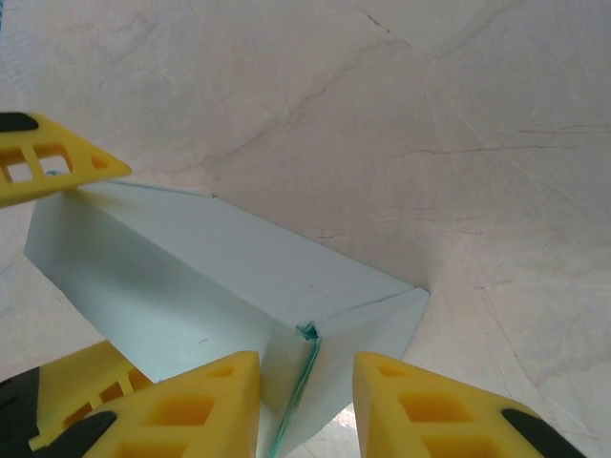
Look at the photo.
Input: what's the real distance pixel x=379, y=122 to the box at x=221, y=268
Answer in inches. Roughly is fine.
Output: 5 inches
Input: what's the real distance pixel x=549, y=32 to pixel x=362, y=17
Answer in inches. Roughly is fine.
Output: 3 inches
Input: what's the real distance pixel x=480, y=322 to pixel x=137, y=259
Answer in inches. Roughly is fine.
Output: 6 inches
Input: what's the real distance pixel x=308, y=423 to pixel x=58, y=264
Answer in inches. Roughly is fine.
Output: 5 inches
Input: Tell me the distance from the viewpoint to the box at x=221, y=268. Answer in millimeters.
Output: 114 millimeters
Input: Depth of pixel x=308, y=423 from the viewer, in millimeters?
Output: 98 millimeters
